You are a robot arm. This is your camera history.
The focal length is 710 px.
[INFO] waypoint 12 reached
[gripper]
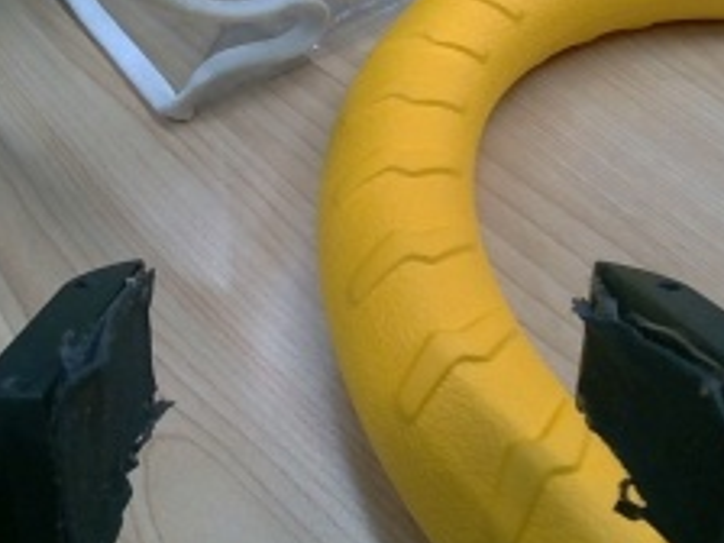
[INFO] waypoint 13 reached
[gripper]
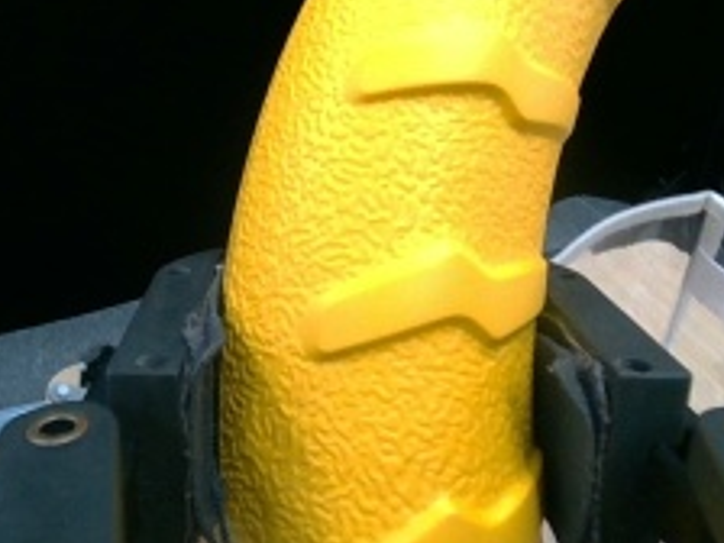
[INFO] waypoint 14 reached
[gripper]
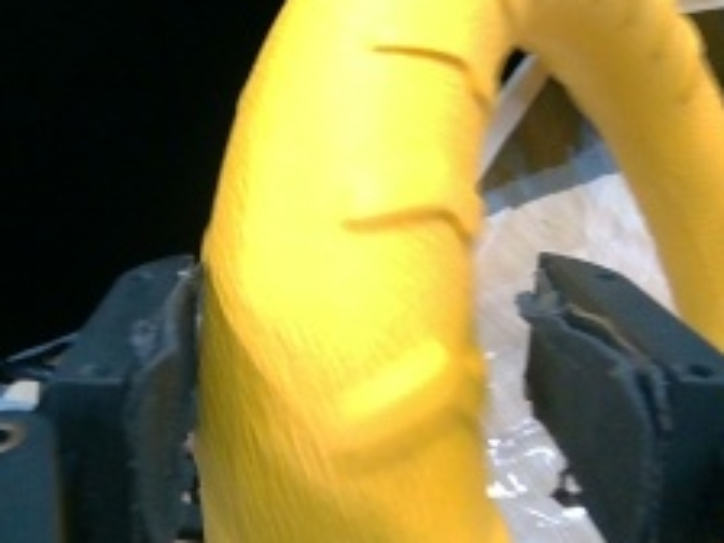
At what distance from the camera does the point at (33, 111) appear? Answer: 104.4 cm
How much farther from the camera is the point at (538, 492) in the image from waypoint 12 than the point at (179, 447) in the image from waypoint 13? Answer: 5.1 cm
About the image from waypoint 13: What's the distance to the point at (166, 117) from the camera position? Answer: 119.0 cm
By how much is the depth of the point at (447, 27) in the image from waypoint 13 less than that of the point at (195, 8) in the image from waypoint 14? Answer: 93.5 cm
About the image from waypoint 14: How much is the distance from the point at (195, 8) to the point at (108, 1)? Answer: 12.5 cm
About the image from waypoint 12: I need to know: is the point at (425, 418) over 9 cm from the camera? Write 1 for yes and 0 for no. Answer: 1
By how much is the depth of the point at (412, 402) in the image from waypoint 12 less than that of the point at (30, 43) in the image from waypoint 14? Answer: 84.8 cm
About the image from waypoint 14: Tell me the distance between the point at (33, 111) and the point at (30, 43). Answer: 10.6 cm
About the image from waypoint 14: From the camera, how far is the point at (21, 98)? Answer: 102.8 cm
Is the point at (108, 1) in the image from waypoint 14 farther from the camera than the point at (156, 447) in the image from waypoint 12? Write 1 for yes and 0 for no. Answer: 1
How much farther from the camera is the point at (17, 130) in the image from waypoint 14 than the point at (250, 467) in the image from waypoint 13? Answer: 97.3 cm
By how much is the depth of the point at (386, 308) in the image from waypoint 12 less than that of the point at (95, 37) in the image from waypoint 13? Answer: 94.0 cm
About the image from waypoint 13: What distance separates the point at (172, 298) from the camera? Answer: 8.9 cm
